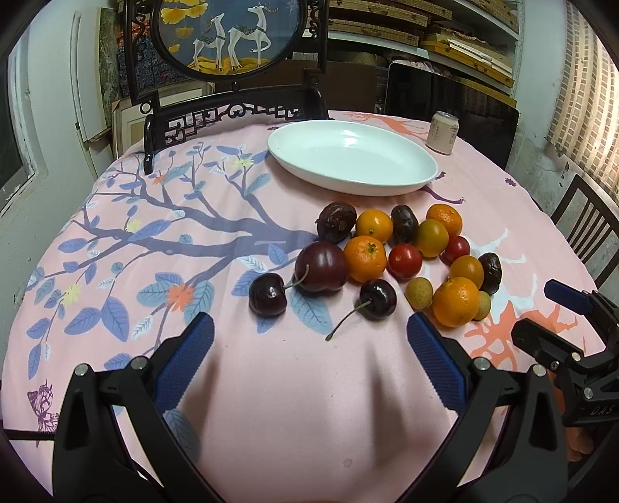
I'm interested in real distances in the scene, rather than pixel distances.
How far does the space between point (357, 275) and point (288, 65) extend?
1.160 metres

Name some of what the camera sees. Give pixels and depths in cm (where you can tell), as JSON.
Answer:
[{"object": "drink can", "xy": [443, 132], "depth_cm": 41.0}, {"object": "round deer panel", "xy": [231, 35]}, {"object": "empty white oval plate", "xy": [421, 178]}, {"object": "dark plum", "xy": [320, 266], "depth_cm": 16.5}]

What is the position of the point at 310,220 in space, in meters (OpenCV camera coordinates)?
(0.001, -0.026, 0.245)

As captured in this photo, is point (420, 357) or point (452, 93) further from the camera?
point (452, 93)

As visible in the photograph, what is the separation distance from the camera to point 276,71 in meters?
0.922

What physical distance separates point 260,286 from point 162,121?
1.319 feet

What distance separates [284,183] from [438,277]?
206mm

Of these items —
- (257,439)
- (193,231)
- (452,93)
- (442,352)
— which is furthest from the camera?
(452,93)

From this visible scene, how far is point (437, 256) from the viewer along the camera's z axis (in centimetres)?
22.0

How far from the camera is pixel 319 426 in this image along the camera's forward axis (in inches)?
4.47

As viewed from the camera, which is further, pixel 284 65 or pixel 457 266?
pixel 284 65

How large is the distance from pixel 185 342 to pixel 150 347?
95 mm

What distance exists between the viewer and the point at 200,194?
10.74 inches

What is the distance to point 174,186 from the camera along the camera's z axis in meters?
0.288

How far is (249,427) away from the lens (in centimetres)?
11.0

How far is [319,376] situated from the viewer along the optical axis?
13.8cm

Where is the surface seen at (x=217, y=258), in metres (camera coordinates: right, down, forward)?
(-0.083, 0.011, 0.202)

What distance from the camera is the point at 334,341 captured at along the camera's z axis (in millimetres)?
157
